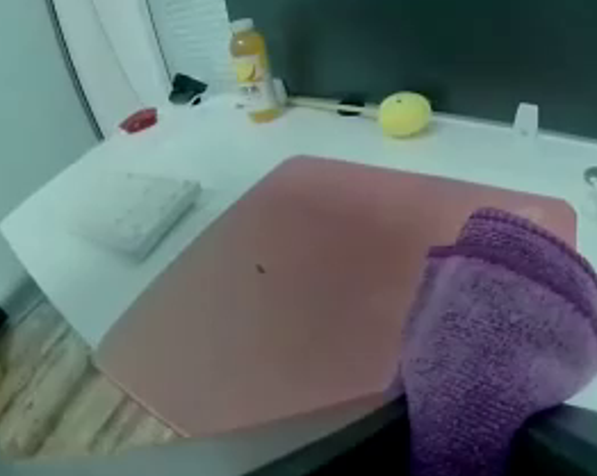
Question: Checking: how far is the purple cloth at [488, 383] from my camera right now? Answer in a sentence.
Answer: I'd say 7.6 cm.

Question: Out of pixel [532, 313] and pixel [520, 42], which one is the farther away? Answer in a sentence.
Answer: Pixel [520, 42] is further away.

Question: What depth does the camera see pixel [509, 429] at? Tell me briefly.
Answer: Estimated at 7.1 cm.

Question: is pixel [481, 62] closer than 96 cm to the camera
Write 1 for yes and 0 for no.
Answer: 1

Question: Give the 3D distance separating the purple cloth at [488, 383] and pixel [536, 215]. Tell me briefly.
Answer: Around 34.5 cm, point to point.

